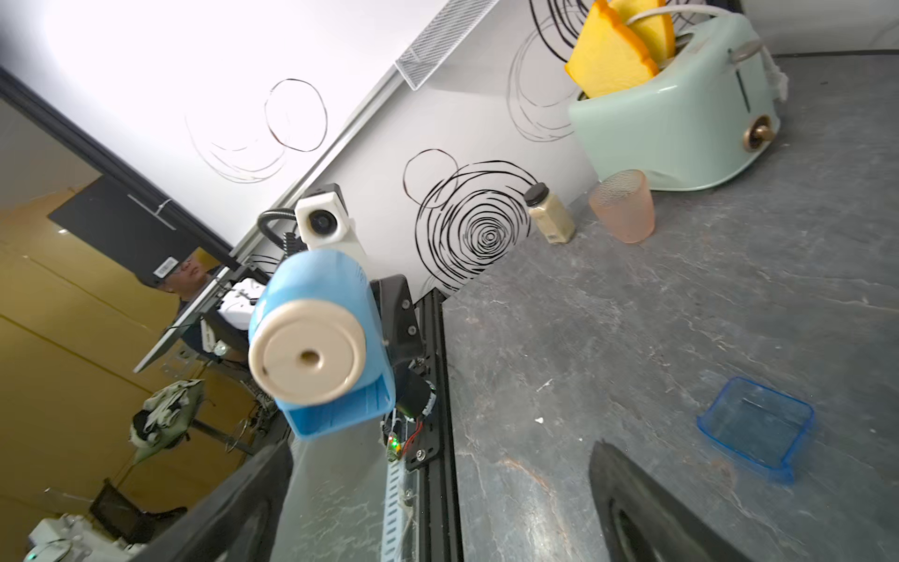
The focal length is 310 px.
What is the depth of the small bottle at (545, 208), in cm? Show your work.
Physical size: about 11.4 cm
Edges: (531, 187), (568, 241)
Size in pixels = sqrt((568 - 531)^2 + (241 - 187)^2) = 65 px
Distance from the camera = focal length * physical size / size in pixels = 310 * 11.4 / 65 = 54.4 cm
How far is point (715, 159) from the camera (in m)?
0.393
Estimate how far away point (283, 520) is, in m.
0.631
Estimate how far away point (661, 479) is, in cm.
28.0
